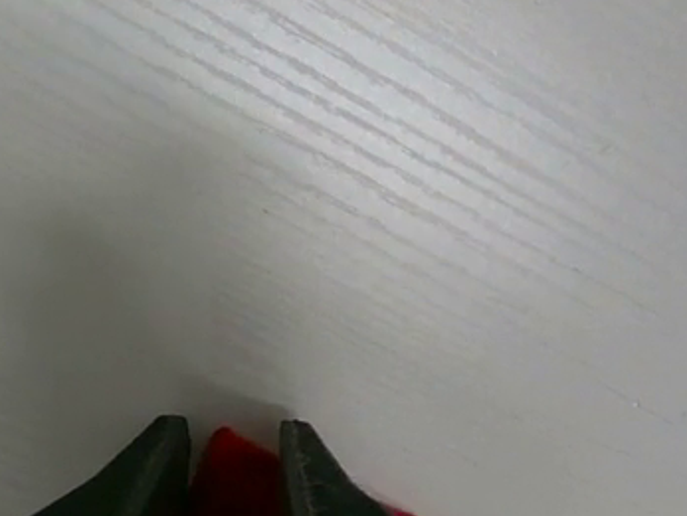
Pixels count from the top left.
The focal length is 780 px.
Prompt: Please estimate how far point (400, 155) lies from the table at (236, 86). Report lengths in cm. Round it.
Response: The distance of point (400, 155) from the table at (236, 86) is about 3 centimeters.

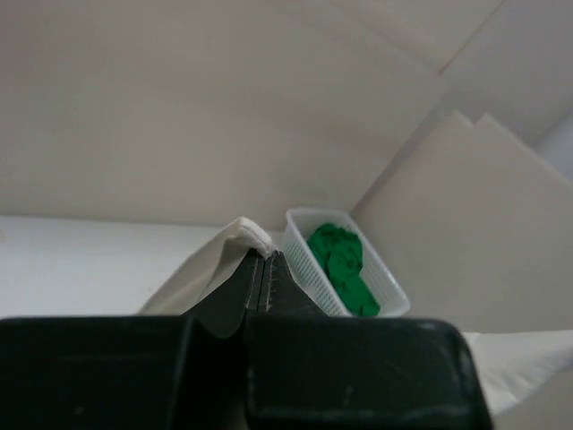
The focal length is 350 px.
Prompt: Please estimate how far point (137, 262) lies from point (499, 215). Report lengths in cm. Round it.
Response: The distance of point (137, 262) from point (499, 215) is about 77 centimeters.

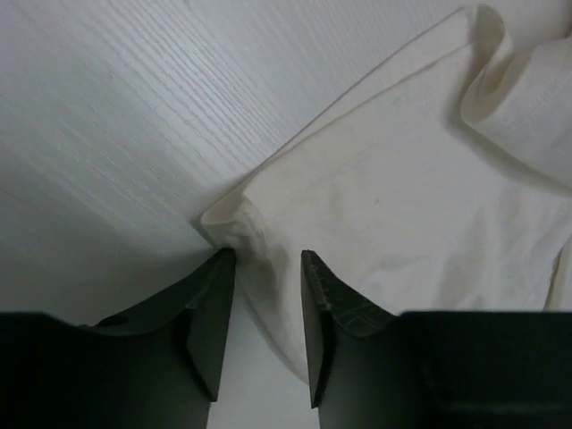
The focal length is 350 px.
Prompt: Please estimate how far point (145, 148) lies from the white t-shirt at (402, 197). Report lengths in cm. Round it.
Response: The distance of point (145, 148) from the white t-shirt at (402, 197) is about 14 centimeters.

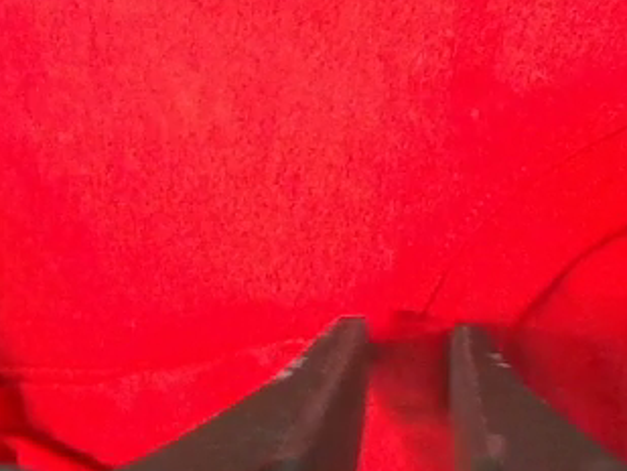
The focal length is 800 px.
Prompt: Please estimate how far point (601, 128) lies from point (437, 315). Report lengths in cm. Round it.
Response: The distance of point (601, 128) from point (437, 315) is about 5 centimeters.

